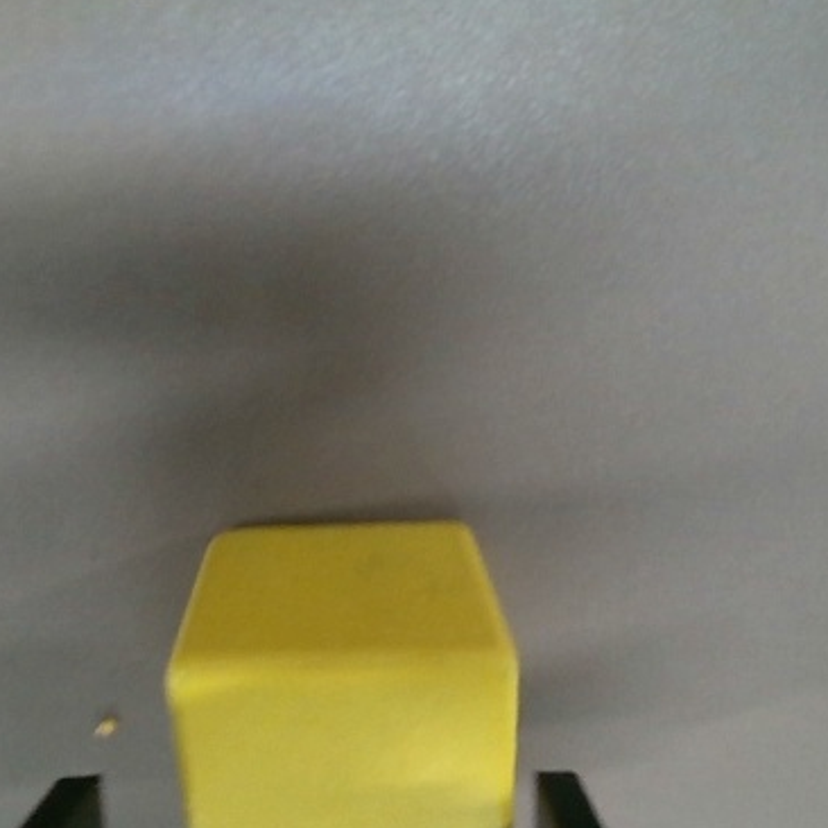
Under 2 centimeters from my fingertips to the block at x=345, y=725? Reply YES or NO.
NO
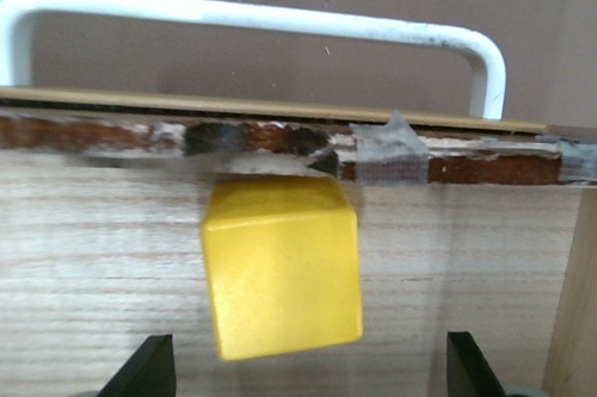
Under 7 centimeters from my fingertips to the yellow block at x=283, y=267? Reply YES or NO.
YES
